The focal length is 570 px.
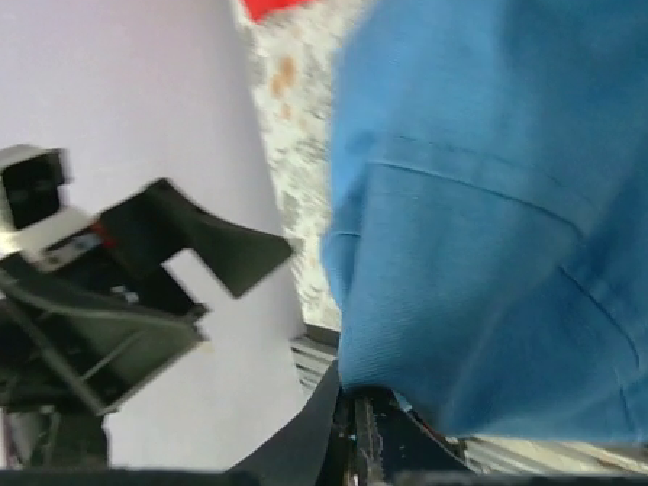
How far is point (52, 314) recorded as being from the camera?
1.035 feet

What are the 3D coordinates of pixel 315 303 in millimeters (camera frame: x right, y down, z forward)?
(-12, 92, 856)

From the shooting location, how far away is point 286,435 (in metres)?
0.09

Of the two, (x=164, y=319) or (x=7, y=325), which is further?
(x=7, y=325)

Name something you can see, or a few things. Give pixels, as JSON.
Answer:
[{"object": "blue cloth", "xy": [571, 193]}]

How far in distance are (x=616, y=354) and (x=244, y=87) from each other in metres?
0.82

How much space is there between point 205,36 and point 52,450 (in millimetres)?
656

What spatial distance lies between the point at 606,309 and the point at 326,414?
11.4 centimetres

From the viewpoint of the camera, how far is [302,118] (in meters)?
0.75

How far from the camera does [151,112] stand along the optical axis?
2.752 ft

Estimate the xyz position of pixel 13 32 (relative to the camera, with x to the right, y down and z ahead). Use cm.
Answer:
(-38.9, -26.3, 75.4)

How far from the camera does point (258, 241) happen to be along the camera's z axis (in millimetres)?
368

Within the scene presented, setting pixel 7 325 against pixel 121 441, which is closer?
pixel 7 325

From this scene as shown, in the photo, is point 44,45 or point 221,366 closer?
point 44,45

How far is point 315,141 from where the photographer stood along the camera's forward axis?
73.5cm

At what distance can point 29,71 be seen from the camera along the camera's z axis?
76.3 centimetres

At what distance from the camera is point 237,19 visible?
844 millimetres

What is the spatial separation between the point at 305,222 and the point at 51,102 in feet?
1.20
